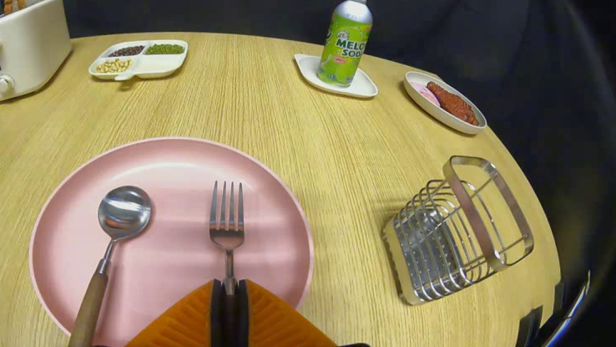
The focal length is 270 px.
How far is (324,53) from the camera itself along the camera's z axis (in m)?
0.396

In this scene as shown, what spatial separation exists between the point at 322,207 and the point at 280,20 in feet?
1.894

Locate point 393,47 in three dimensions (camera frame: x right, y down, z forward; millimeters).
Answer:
(278, -410, 702)

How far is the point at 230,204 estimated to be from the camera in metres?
0.202

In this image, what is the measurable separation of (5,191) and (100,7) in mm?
626

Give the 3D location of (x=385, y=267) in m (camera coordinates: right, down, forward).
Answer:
(0.072, 0.090, 0.220)

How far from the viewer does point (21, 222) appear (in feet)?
0.426

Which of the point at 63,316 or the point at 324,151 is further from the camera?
the point at 324,151

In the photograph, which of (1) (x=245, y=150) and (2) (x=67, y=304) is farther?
(1) (x=245, y=150)

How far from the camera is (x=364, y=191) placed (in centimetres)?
27.7

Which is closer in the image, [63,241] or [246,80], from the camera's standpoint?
[63,241]

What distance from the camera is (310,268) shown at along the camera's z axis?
0.168 m

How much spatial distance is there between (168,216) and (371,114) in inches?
12.72

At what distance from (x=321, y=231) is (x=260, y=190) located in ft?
0.214

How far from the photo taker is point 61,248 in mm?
128

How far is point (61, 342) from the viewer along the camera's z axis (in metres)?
0.087

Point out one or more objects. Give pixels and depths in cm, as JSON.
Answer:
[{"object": "spoon", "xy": [124, 211], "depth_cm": 16.8}]

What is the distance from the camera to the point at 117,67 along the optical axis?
30.5 centimetres
